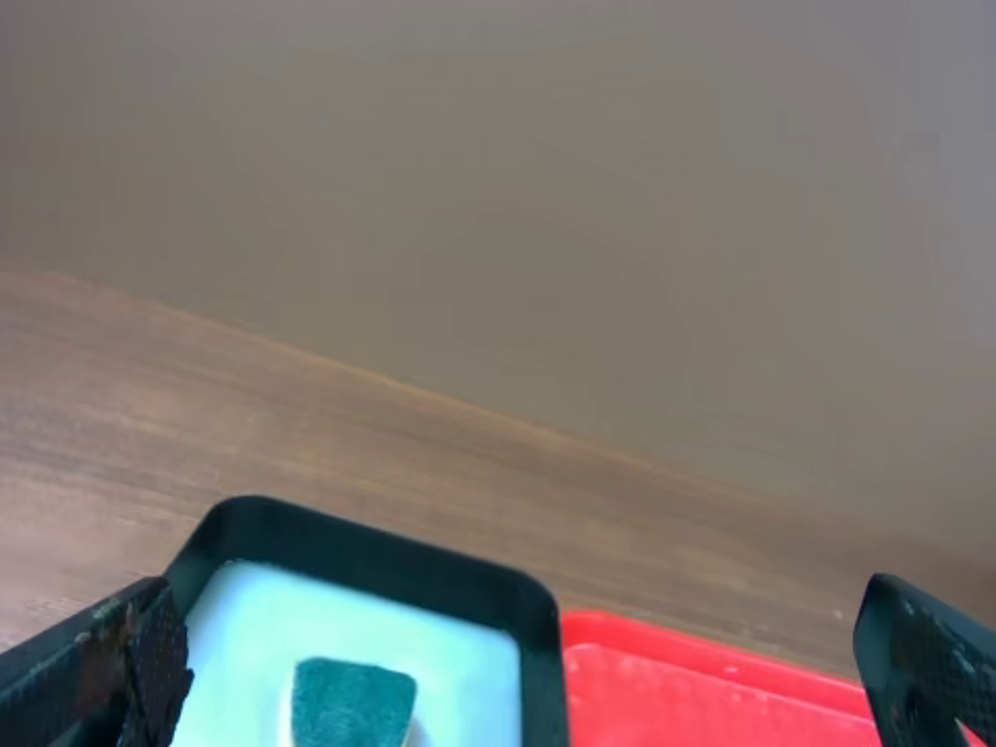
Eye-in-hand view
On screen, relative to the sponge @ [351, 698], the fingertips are higher.
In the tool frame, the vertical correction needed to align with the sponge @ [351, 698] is 171 mm down.
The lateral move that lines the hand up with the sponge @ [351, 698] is 70 mm left.
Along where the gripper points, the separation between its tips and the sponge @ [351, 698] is 120 mm.
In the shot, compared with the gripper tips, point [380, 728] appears lower.
